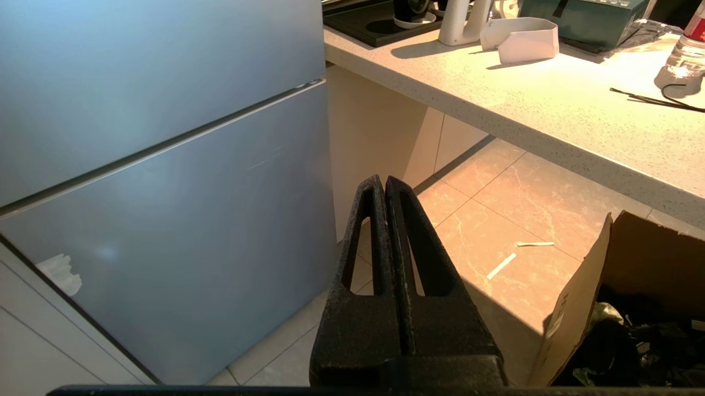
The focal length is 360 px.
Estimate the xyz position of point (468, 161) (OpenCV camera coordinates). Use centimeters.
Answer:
(61.7, -18.1, 189.7)

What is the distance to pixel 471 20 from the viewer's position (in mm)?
774

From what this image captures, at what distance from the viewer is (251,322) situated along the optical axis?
109.0 cm

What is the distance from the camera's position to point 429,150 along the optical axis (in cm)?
151.9

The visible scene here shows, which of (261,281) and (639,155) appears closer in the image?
(639,155)

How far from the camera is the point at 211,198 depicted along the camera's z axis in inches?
29.51

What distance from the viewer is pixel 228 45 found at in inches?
24.13

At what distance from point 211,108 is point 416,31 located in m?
0.504

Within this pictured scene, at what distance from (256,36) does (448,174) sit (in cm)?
137.1

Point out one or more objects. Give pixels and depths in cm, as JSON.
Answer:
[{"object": "tiled floor", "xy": [496, 209], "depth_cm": 164.9}, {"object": "cardboard box", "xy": [616, 286], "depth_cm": 118.0}]

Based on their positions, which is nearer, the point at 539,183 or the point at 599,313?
the point at 599,313

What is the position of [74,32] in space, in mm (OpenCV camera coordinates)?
(-360, -212, 464)

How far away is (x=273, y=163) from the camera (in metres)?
0.824

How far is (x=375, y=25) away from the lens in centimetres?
87.1

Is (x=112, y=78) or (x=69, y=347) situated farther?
(x=69, y=347)

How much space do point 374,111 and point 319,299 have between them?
0.692 metres

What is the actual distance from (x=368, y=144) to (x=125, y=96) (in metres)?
0.757

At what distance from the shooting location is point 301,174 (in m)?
0.907
